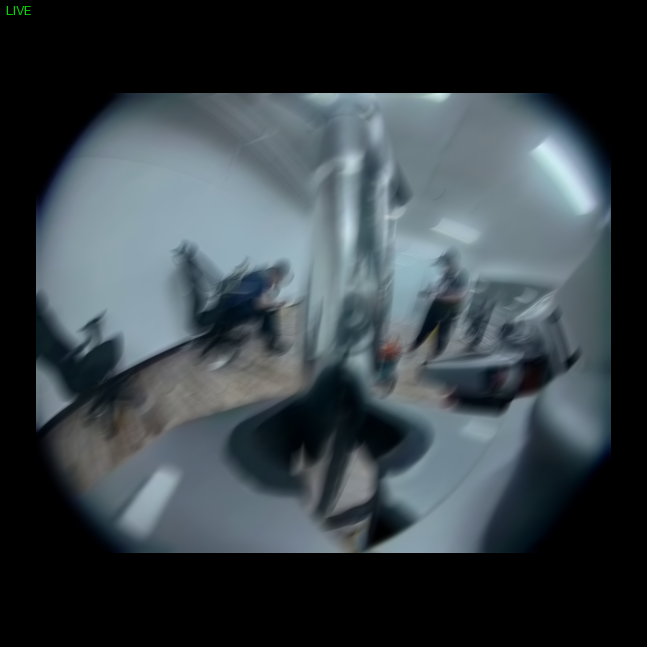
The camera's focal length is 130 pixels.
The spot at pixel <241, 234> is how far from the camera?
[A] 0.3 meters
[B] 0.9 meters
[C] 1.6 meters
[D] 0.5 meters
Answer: C
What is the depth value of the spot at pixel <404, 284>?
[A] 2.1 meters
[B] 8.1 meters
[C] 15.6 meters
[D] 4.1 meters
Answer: D
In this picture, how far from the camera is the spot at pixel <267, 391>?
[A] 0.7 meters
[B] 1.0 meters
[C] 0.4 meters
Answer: B
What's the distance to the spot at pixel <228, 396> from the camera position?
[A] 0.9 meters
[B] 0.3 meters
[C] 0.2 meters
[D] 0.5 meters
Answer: A
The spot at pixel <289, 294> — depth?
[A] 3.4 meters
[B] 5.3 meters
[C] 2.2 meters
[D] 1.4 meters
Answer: A
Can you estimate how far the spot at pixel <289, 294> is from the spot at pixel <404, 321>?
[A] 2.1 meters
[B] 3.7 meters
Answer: B
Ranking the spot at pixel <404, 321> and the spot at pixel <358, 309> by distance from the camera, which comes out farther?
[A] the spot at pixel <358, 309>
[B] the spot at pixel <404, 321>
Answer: B
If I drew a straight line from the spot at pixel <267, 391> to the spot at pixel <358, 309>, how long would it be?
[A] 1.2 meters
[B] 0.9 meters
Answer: A
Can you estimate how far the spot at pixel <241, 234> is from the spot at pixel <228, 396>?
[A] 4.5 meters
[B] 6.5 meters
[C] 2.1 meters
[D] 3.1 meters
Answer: C
